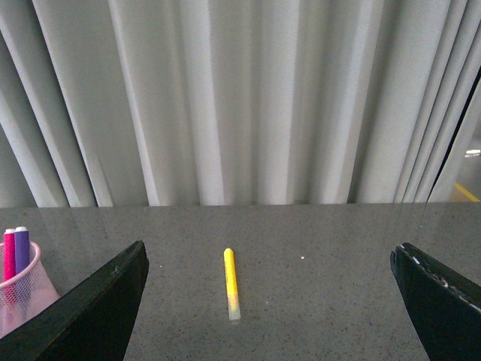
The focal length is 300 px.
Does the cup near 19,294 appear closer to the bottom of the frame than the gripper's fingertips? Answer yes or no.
Yes.
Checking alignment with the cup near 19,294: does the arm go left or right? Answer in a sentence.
Relative to my fingers, the cup near 19,294 is on my left.
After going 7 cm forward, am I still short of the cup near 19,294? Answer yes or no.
Yes
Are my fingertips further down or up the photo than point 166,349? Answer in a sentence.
The fingertips are further up in the photo.
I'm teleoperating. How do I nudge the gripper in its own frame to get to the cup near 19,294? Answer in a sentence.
It's 27.4 cm left, 22.2 cm down and 16.4 cm forward in the gripper's frame.
